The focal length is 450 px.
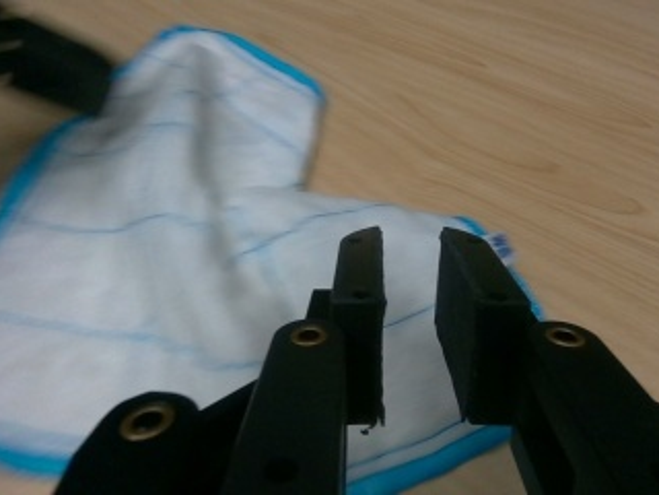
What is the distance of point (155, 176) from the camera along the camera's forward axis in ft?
0.741

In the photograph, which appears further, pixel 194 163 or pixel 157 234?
pixel 194 163

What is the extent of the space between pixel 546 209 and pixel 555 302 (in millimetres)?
49

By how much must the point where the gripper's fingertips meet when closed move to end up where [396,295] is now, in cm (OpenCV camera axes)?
(0.8, 1.2, 6.1)

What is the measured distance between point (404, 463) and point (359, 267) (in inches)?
3.36

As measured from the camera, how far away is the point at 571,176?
0.683 ft

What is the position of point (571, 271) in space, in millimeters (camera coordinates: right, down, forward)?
(100, 10, 176)

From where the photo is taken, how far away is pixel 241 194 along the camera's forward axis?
0.714ft

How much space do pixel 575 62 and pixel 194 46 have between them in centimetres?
23.9

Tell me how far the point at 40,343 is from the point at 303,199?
0.391ft

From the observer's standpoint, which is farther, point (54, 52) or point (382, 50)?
point (382, 50)

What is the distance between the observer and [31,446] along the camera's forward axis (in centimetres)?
15.5

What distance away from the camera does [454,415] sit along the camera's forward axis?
0.147m

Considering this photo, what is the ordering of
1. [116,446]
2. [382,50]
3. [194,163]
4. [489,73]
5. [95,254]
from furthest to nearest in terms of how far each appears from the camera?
[382,50] > [489,73] > [194,163] > [95,254] > [116,446]

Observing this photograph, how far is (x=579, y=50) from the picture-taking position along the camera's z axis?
0.898 ft

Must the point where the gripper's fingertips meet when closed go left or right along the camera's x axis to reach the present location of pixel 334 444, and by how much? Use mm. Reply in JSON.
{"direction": "left", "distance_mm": 17}

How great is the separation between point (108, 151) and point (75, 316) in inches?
3.87

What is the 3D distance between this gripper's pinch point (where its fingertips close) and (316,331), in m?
0.044

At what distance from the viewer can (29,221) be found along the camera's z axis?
0.716 ft

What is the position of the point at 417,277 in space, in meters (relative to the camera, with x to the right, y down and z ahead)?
(0.035, 0.012, 0.177)

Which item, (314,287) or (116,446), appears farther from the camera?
(314,287)

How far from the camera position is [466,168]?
0.711ft

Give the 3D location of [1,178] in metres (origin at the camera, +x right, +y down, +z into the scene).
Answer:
(-0.165, -0.035, 0.239)

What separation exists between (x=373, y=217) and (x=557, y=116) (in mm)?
126

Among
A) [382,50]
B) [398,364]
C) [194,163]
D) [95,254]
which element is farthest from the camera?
[382,50]

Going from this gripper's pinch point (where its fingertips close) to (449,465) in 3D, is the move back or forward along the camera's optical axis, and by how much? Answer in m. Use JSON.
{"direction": "forward", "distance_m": 0.027}

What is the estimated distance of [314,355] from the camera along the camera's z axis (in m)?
0.067
